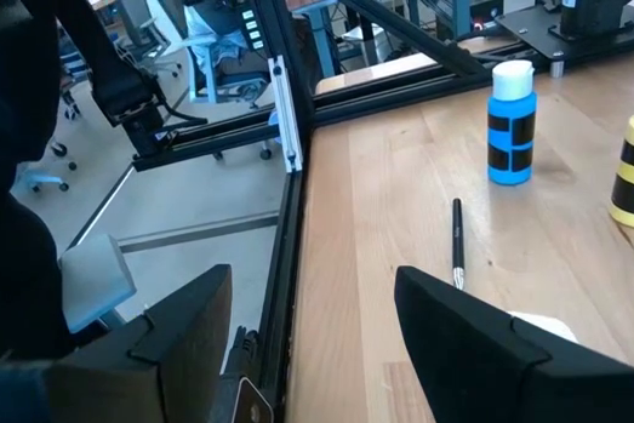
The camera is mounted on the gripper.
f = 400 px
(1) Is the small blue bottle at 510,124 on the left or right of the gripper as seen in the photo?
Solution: right
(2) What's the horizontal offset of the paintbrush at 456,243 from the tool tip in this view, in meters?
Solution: right by 0.124 meters
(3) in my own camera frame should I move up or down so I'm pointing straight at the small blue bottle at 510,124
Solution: up
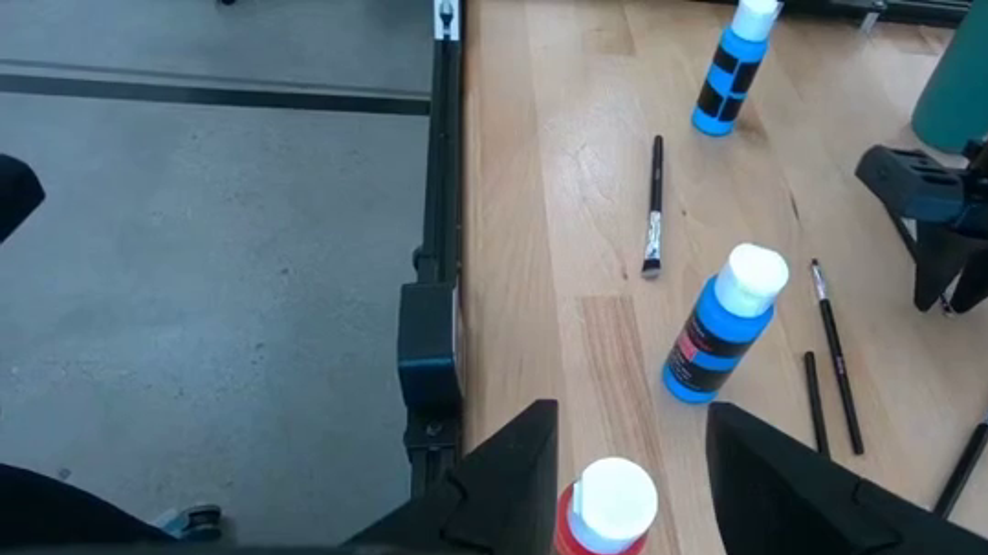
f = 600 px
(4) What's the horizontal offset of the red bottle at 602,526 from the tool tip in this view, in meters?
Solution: left by 0.005 meters
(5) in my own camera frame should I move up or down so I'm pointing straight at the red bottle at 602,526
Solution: down
